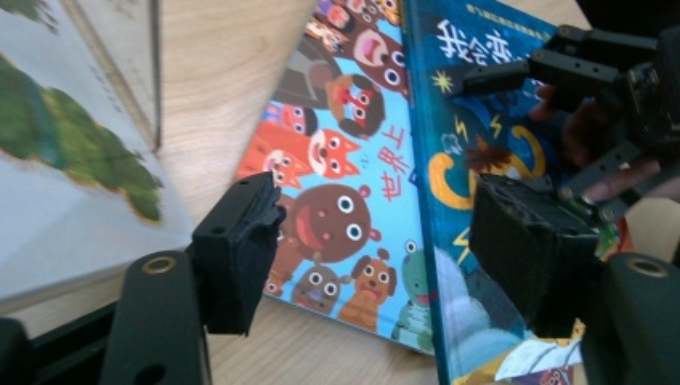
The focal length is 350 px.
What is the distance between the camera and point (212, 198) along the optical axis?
0.184m

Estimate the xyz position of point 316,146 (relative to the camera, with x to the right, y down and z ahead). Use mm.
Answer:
(-13, -26, 196)

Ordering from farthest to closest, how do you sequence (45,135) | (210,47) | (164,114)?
(210,47), (164,114), (45,135)

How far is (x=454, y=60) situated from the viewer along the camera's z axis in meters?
0.255

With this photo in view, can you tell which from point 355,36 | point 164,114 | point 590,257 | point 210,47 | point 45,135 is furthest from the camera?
point 355,36

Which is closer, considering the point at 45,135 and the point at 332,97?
the point at 45,135

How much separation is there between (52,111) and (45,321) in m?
0.092

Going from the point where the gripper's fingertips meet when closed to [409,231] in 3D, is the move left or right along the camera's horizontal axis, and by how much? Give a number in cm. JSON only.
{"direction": "right", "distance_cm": 3.2}

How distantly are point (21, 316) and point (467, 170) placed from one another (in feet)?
0.787

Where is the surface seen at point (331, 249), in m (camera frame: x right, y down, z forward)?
(-0.004, 0.030, 0.183)

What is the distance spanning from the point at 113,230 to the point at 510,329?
8.50 inches

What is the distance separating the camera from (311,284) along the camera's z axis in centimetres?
17.4

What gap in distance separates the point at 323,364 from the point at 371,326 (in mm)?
34

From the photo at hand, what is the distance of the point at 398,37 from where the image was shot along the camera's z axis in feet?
0.815

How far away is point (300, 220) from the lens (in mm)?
180

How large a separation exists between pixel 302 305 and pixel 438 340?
0.081m

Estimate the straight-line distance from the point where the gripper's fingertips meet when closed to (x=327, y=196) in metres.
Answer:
0.080

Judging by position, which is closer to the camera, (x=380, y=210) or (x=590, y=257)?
(x=590, y=257)

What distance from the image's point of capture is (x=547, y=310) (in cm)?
7.3

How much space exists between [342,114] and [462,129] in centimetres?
8.8

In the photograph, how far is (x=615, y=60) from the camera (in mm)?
212

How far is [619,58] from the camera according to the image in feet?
0.691

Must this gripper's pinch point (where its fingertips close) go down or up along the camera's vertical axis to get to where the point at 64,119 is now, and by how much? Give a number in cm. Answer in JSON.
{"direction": "up", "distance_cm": 2.5}

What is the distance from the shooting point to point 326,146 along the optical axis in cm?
19.9

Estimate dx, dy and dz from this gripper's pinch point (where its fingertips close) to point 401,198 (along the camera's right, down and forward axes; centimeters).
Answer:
(2.8, 0.2, 10.0)

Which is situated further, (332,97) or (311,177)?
(332,97)

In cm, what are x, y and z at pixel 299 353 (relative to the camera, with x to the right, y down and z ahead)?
(-2.1, 8.4, 18.2)
